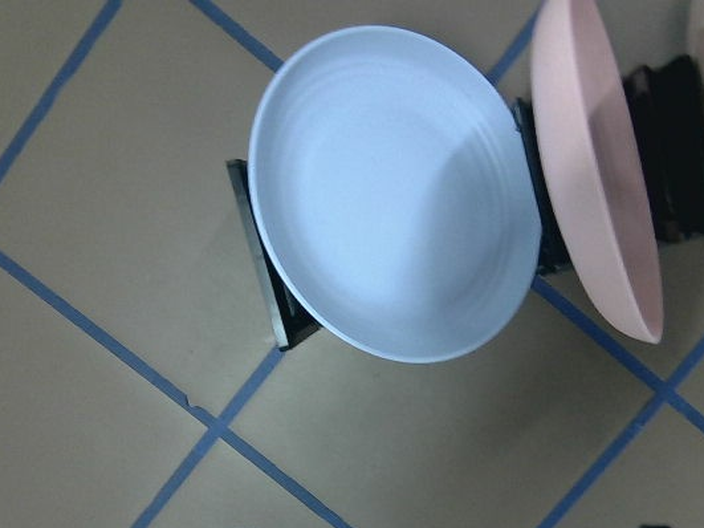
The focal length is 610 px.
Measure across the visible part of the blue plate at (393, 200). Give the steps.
True span: about 20.0 cm
Edges: (340, 30), (433, 363)
Span in the image = sqrt((433 - 340)^2 + (363 - 30)^2) = 346 px
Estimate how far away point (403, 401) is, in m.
0.466
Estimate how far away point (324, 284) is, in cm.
36.8
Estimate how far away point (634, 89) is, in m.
0.403
